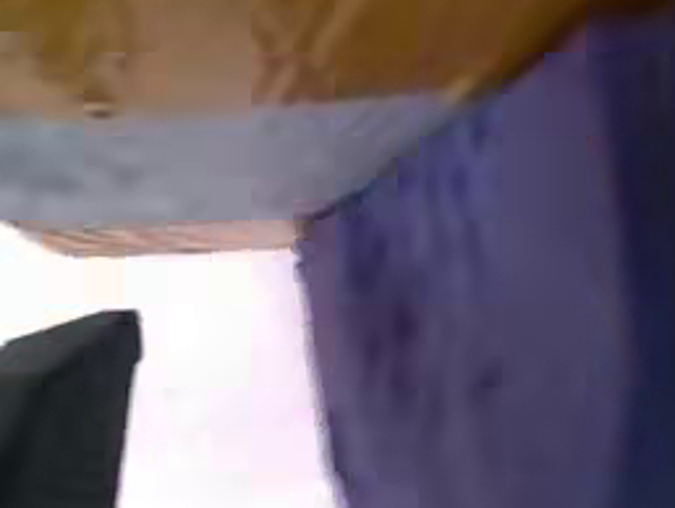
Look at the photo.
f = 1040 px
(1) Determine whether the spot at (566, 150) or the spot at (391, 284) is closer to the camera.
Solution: The spot at (566, 150).
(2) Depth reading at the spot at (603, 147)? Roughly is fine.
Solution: Approximately 60 millimetres.
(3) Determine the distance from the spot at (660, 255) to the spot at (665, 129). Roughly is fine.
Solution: Approximately 7 millimetres.
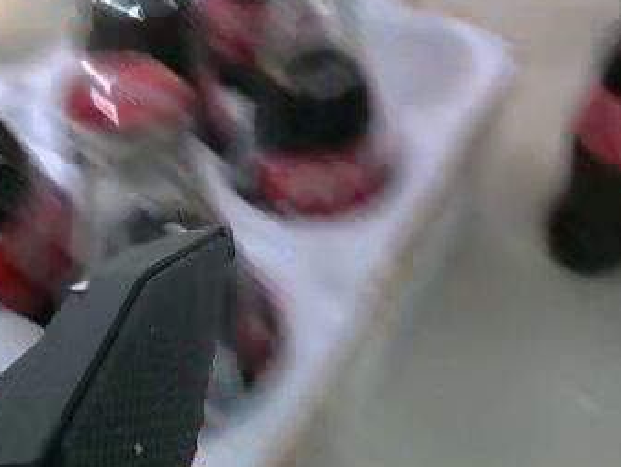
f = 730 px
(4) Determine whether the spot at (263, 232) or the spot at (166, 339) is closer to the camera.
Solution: The spot at (166, 339).
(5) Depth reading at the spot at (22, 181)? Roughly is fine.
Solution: Approximately 239 millimetres.
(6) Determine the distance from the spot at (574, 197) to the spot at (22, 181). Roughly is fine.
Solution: Approximately 236 millimetres.
